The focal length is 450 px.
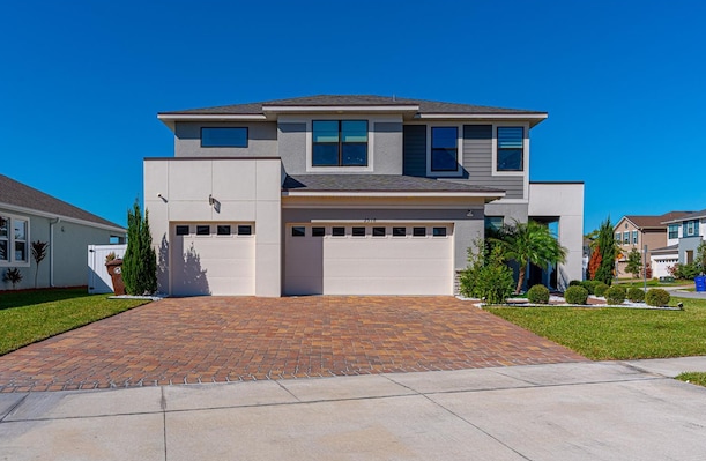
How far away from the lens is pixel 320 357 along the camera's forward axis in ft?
22.5

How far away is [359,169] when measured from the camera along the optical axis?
51.9 feet

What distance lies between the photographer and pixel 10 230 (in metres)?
16.0

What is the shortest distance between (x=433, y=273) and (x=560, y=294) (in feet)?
18.3

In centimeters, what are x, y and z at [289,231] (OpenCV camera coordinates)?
(-201, 3, 1426)

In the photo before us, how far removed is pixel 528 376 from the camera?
5.97m

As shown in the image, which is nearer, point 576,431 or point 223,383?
point 576,431

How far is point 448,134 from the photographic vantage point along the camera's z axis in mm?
16487

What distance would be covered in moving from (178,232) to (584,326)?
11.1 m

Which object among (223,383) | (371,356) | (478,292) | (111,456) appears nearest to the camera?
(111,456)

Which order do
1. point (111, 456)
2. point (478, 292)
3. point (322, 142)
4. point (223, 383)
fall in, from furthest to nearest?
point (322, 142) > point (478, 292) > point (223, 383) > point (111, 456)

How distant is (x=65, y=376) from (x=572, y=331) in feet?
28.1

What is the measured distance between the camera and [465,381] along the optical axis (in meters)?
5.66

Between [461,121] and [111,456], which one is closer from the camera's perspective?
[111,456]

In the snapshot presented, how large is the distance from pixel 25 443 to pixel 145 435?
0.91m

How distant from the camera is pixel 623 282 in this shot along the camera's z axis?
3540cm

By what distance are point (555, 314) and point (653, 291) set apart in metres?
4.17

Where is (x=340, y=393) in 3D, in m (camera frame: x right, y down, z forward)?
(-0.15, 1.84, 5.13)

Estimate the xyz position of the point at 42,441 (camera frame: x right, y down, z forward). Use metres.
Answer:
(-2.56, 1.74, 3.71)

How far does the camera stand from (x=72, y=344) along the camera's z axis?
24.1 ft

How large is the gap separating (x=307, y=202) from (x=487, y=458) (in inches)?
439

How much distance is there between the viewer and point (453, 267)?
561 inches

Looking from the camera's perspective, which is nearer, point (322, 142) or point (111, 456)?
point (111, 456)
